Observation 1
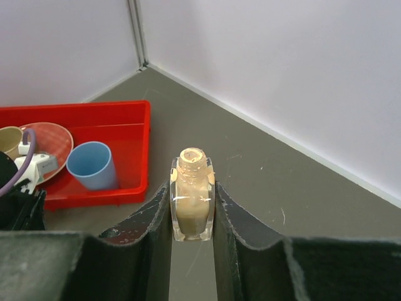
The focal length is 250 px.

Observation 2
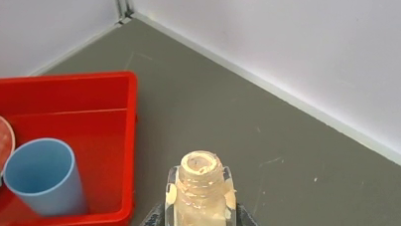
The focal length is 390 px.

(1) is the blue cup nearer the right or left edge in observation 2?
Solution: left
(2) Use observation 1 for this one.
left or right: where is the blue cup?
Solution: left
